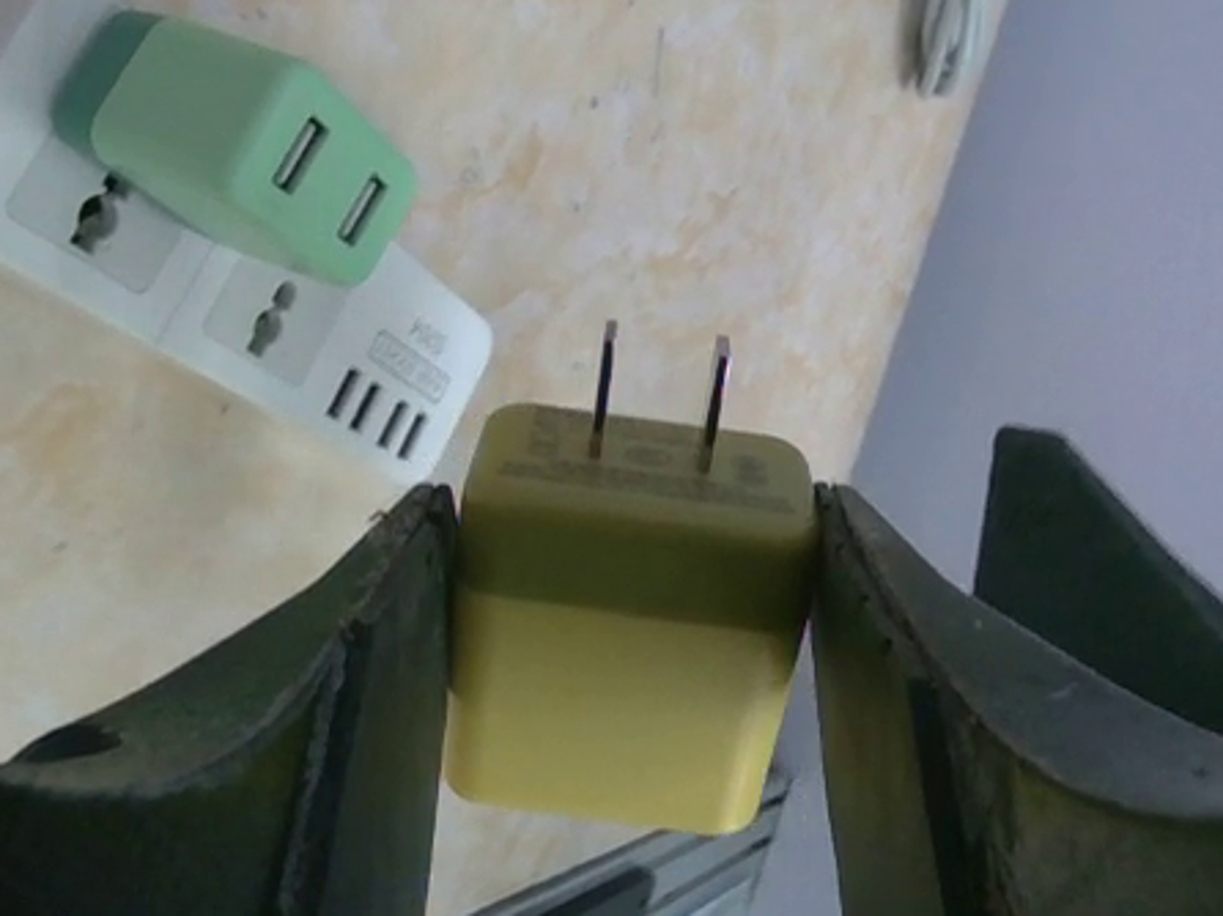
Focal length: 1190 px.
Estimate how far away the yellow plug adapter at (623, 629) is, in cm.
14.4
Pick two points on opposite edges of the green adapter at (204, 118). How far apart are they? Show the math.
Physical span ≈ 5.9 cm
Edge pixels: (86, 48), (396, 234)
Span in the image = √((396 − 86)² + (234 − 48)²) = 362 px
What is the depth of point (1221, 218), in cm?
72.0
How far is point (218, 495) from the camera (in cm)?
29.3
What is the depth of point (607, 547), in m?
0.128
